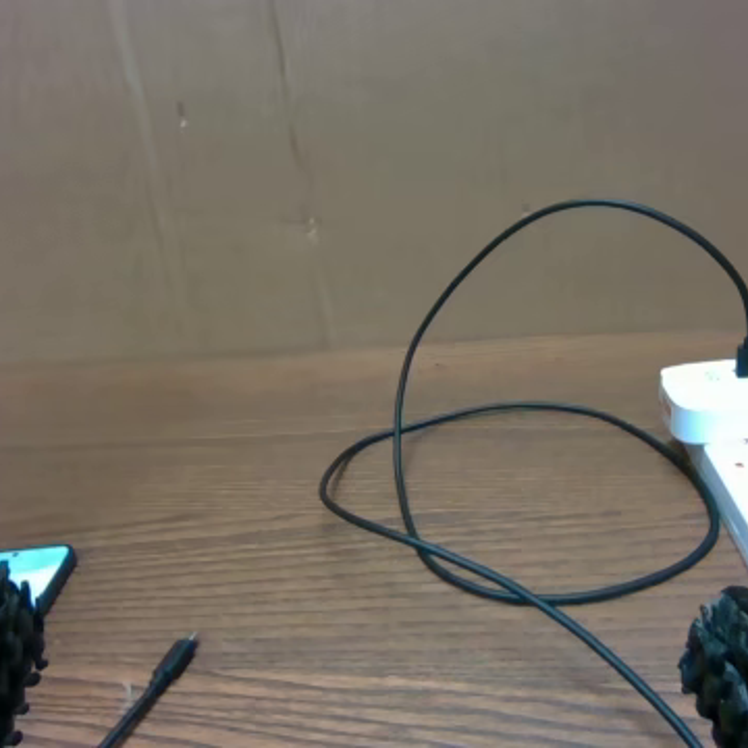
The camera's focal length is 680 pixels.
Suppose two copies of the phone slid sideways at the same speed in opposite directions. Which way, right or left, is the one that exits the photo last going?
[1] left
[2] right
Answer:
2
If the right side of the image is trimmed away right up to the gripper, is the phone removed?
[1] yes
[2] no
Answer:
2
